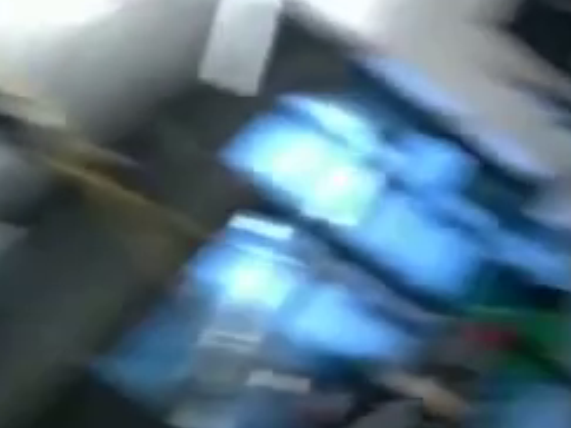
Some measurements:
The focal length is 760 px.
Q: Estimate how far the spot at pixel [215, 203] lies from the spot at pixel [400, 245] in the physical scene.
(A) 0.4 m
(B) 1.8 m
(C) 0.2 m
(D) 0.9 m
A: (D) 0.9 m
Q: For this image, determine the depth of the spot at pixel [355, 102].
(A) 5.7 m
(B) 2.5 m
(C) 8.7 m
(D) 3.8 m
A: (D) 3.8 m
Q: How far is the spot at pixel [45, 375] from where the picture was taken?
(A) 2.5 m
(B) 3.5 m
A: (B) 3.5 m
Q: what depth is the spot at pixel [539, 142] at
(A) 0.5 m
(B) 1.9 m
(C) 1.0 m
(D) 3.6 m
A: (D) 3.6 m
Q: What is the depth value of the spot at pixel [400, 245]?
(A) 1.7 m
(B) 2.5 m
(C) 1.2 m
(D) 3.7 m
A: (D) 3.7 m
